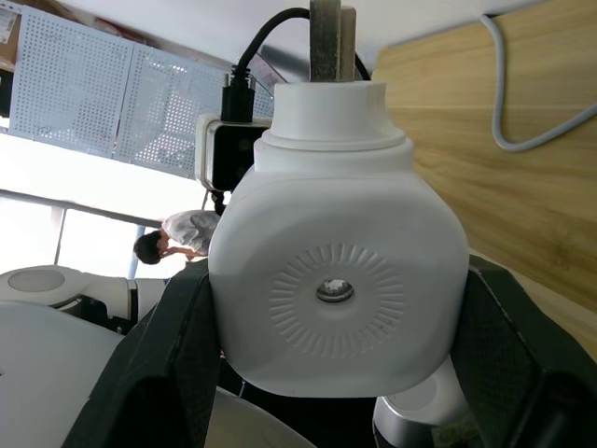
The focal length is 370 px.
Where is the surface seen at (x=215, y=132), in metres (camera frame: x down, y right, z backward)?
(-0.054, -0.048, -0.216)

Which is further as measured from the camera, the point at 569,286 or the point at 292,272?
the point at 569,286

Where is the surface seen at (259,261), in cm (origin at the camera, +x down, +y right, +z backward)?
(0.8, -0.8, -7.6)

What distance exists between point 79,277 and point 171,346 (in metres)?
0.321

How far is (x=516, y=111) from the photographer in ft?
1.216

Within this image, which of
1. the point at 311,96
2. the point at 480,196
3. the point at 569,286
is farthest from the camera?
the point at 480,196

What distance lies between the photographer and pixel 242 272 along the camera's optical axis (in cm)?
7.7

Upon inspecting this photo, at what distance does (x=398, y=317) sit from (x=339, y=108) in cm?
4.8

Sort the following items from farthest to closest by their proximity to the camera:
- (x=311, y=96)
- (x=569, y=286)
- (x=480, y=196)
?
(x=480, y=196), (x=569, y=286), (x=311, y=96)

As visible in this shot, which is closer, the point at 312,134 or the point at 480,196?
the point at 312,134

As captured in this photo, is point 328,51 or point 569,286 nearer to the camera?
point 328,51

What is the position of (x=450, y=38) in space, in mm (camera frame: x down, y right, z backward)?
(-268, 222, -521)

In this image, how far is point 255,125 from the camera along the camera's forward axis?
0.227 m

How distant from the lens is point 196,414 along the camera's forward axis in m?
0.069

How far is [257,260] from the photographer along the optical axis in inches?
2.98

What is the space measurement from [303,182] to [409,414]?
0.336m

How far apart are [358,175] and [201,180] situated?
0.179 metres

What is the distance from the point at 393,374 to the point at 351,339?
0.014 m

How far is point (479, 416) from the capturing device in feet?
0.242

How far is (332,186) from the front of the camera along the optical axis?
73 millimetres

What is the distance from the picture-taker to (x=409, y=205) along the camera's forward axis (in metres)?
0.072

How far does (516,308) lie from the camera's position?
0.068 metres

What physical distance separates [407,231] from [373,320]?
2.4cm
